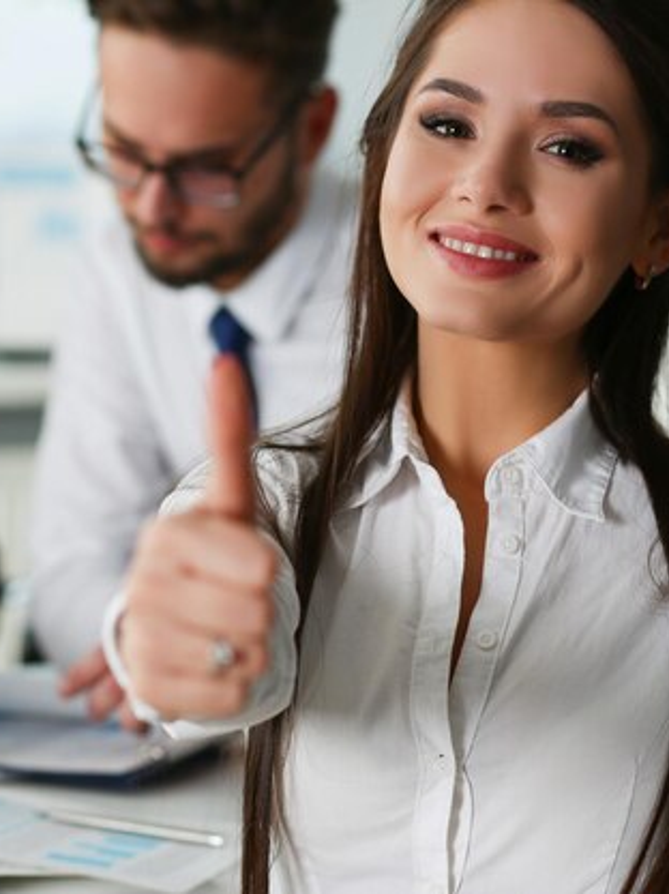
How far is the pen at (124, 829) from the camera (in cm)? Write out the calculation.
Edge pixels: (40, 813), (224, 842)
Real span parallel to the image plane ≈ 11.9 cm
Span in pixels = √((224 - 40)² + (842 - 813)²) = 186 px
Focal length ≈ 3130 px
Distance = focal length × real span / span in pixels = 3130 × 11.9 / 186 = 200.3 cm
